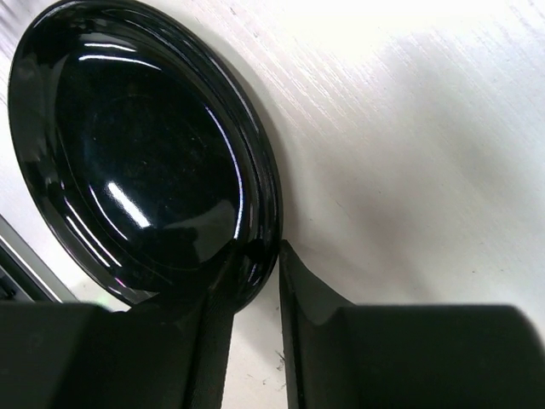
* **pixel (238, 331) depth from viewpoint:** 19.0 cm
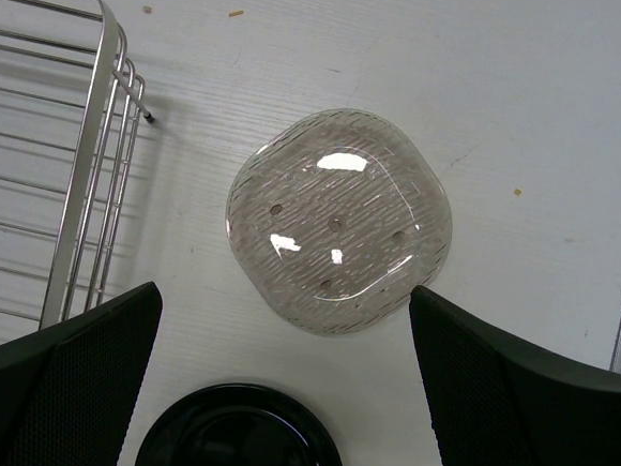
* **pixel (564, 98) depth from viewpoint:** 31.1 cm
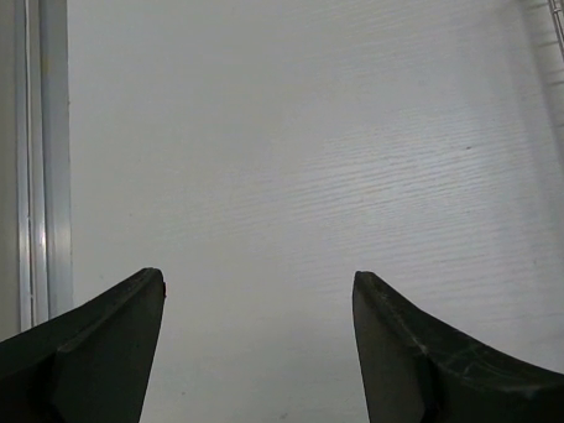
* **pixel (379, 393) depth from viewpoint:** 11.0 cm
